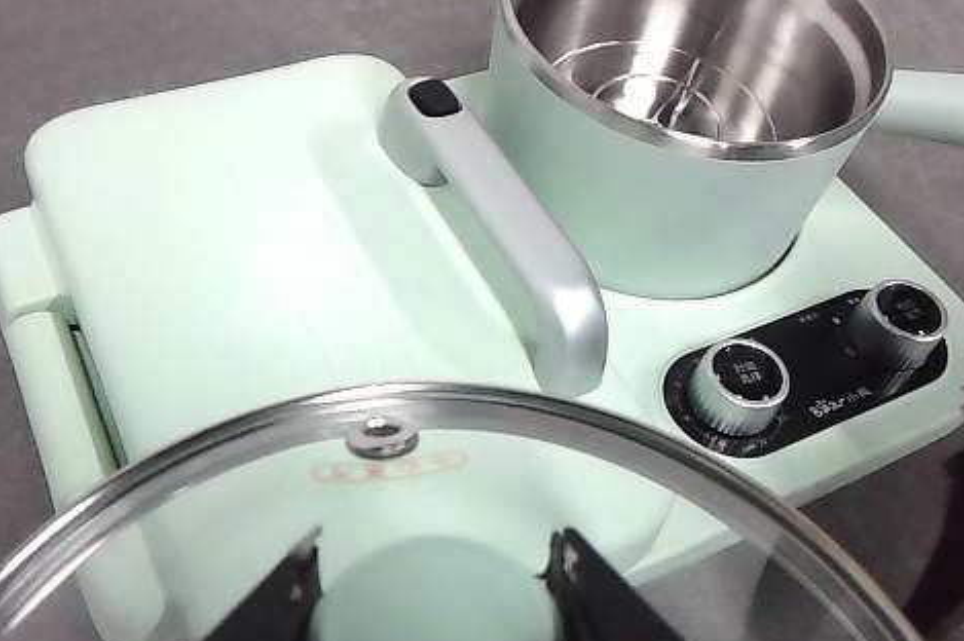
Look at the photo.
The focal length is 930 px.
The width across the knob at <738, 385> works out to 0.033 m.
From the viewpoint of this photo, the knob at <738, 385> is 0.351 m away.
